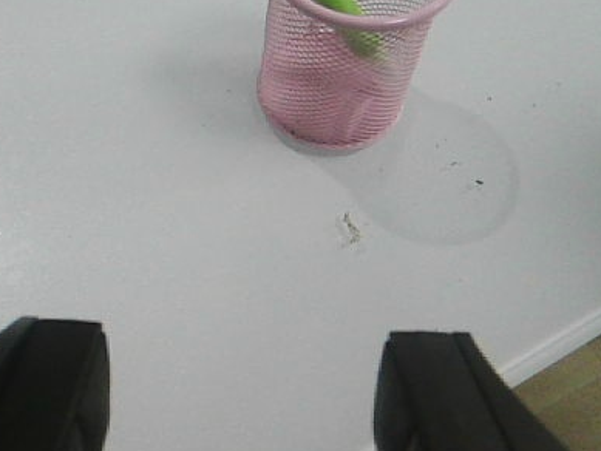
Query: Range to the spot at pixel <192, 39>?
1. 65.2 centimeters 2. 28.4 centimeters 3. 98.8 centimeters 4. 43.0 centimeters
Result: 4
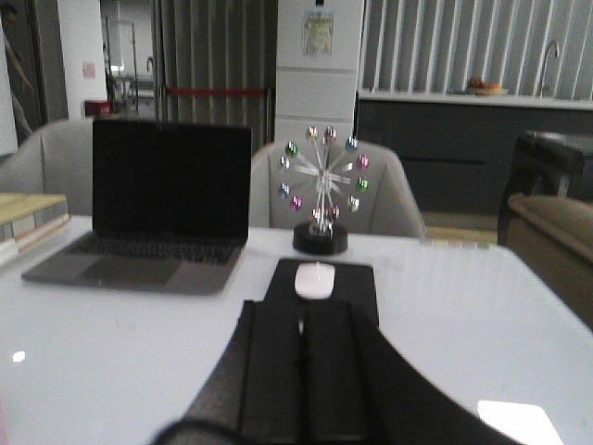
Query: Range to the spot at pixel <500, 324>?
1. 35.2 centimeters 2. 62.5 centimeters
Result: 2
